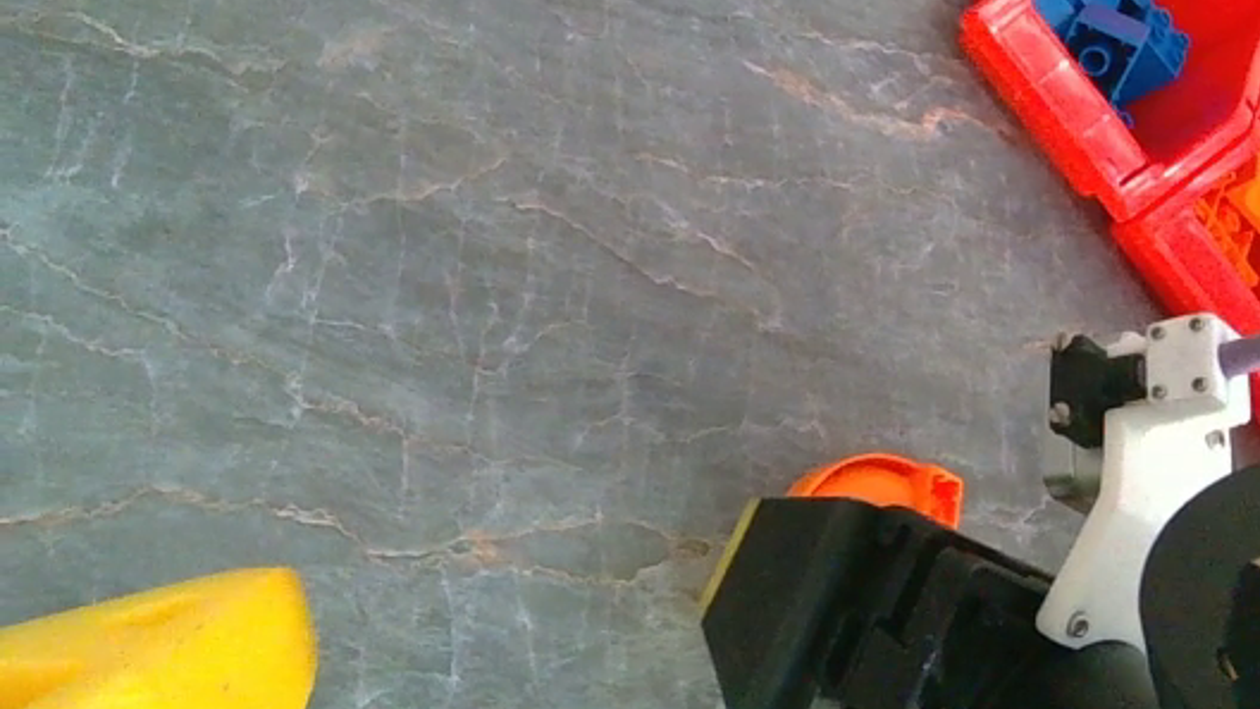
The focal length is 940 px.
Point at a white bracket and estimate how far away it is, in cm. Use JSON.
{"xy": [1163, 440], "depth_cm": 20.6}
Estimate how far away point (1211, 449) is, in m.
0.211
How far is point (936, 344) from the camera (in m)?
0.367
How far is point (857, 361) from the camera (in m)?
0.340
